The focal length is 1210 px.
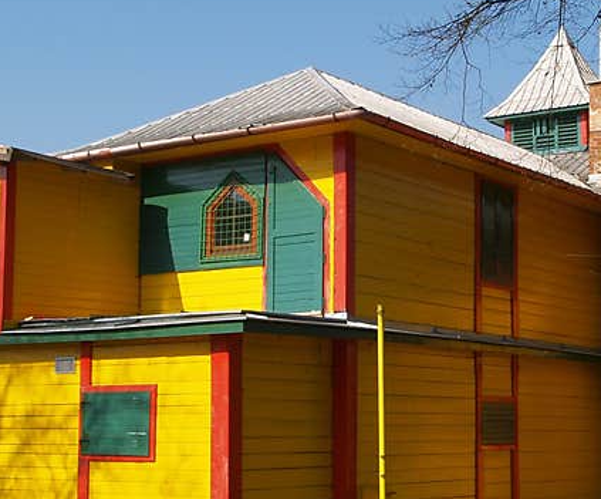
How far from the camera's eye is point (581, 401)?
20564mm

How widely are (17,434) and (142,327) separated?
9.17ft

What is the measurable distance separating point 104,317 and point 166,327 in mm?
2219

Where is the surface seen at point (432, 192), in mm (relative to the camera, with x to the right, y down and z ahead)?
(1893, -815, 17240)

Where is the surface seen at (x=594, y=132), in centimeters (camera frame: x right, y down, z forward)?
(559, -222, 2272)

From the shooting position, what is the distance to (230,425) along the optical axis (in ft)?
43.9

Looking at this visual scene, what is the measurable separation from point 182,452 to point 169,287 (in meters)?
4.14

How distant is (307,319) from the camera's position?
14359 millimetres

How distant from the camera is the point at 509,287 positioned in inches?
739

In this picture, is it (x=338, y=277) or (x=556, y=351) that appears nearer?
(x=338, y=277)

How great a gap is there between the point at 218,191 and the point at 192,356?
3843 millimetres

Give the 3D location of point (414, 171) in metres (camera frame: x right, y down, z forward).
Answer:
(1.60, -1.10, 16.95)

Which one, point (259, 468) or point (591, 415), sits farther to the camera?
point (591, 415)

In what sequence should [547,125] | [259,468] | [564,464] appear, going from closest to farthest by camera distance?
[259,468] < [564,464] < [547,125]

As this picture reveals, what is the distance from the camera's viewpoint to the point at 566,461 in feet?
65.2

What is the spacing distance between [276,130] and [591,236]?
7952mm

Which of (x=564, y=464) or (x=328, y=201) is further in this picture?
(x=564, y=464)

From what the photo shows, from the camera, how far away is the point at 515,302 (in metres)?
18.9

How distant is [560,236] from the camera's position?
66.5 feet

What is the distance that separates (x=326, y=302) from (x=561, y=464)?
21.3ft

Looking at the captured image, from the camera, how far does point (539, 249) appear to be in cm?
1962

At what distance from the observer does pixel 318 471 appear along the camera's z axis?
14691 mm

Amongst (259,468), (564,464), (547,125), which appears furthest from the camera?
(547,125)
